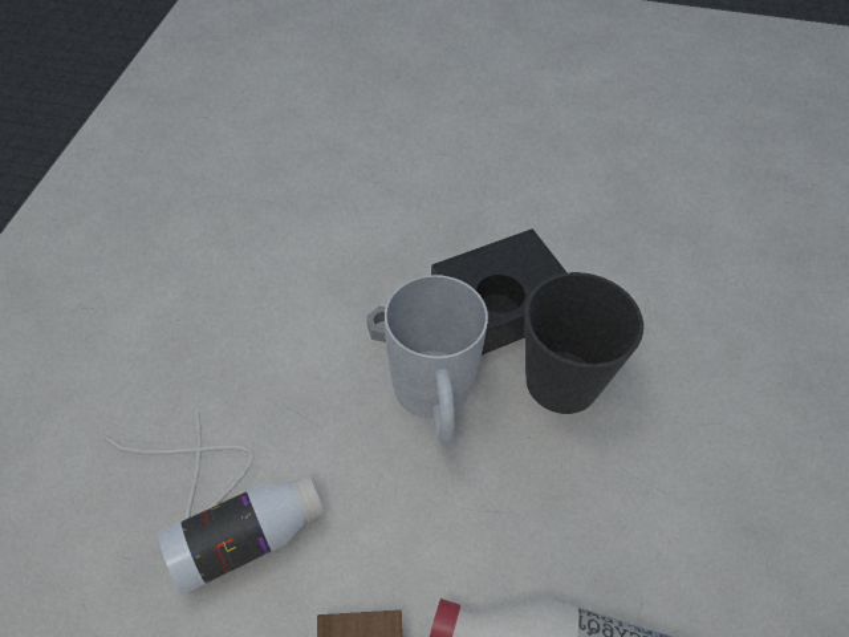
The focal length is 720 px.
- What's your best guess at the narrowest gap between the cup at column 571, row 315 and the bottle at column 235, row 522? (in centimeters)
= 17.7
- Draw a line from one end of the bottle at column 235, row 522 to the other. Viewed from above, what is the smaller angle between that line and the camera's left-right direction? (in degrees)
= 28
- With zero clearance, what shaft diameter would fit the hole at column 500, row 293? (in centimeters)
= 4.0
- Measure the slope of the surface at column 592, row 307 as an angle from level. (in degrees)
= 81
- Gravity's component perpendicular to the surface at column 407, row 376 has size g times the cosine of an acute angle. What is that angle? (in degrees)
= 88
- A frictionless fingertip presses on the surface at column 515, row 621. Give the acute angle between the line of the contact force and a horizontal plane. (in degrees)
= 55
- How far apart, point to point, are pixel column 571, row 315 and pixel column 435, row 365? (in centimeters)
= 13.5
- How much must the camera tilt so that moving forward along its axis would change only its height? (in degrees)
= 36
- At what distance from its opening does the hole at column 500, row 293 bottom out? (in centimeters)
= 2.7
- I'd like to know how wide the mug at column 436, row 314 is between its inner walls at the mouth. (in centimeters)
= 6.8
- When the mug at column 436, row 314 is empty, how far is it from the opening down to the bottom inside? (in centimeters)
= 8.9
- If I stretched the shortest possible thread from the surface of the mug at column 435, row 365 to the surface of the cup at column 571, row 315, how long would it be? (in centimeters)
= 2.7
